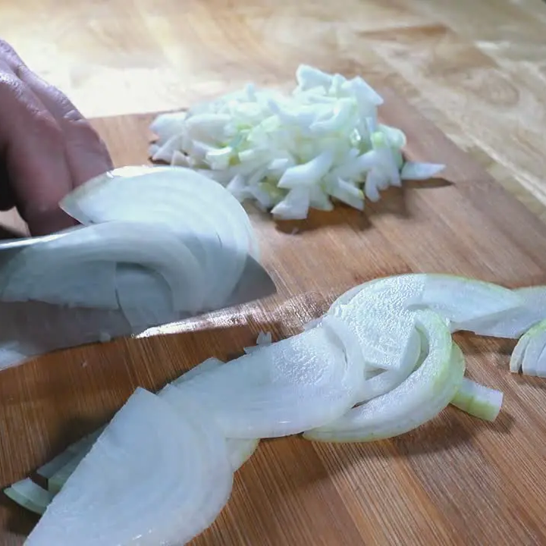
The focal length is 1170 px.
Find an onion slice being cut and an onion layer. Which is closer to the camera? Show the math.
Onion slice being cut: at (99, 256), depth: about 37.3 cm
Onion layer: at (142, 479), depth: about 33.0 cm
Depths: 33.0 < 37.3
Closer to the camera: onion layer
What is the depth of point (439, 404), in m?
0.36
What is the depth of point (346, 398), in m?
0.35
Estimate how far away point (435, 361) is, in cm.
36.6
